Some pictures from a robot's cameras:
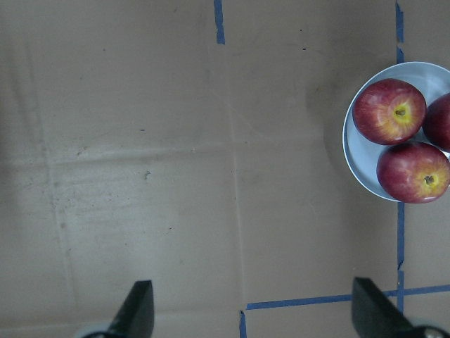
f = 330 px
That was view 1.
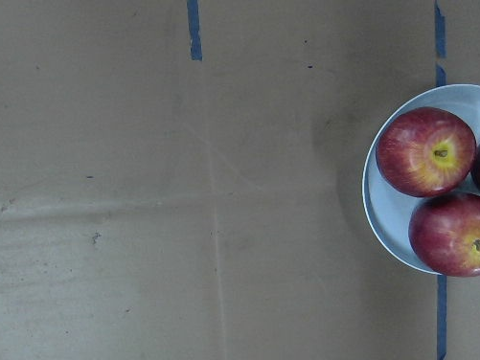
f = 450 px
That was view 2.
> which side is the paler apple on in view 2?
right
